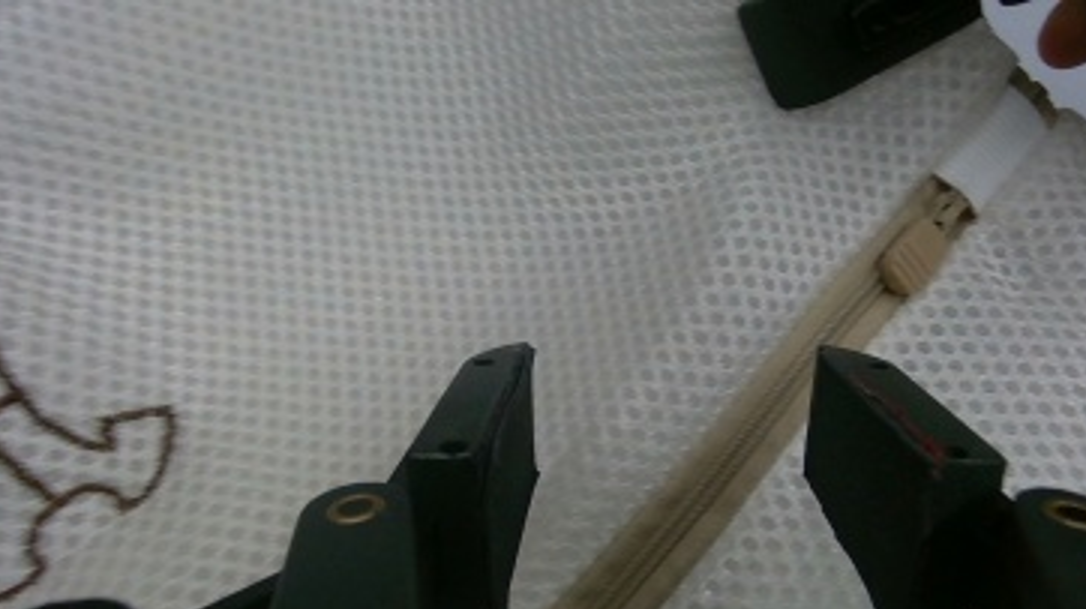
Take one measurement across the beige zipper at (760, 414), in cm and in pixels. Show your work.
Physical span ≈ 1.3 cm
Edge pixels: (736, 393), (790, 440)
Apparent span = sqrt((790 - 736)^2 + (440 - 393)^2) = 72 px
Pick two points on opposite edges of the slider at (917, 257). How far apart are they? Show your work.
Physical span ≈ 1.1 cm
Edge pixels: (898, 238), (934, 274)
Apparent span = sqrt((934 - 898)^2 + (274 - 238)^2) = 51 px
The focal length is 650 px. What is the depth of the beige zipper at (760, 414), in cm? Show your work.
Depth = focal length * physical span / apparent span = 650 * 1.3 / 72 = 11.7 cm
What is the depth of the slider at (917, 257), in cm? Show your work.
Depth = focal length * physical span / apparent span = 650 * 1.1 / 51 = 14.0 cm
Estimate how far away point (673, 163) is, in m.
0.156
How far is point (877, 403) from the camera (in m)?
0.081
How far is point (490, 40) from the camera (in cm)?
16.5
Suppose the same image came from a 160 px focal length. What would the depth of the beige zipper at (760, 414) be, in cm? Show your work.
Depth = focal length * physical span / apparent span = 160 * 1.3 / 72 = 2.9 cm
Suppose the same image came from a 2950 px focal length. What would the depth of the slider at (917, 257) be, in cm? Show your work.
Depth = focal length * physical span / apparent span = 2950 * 1.1 / 51 = 63.6 cm
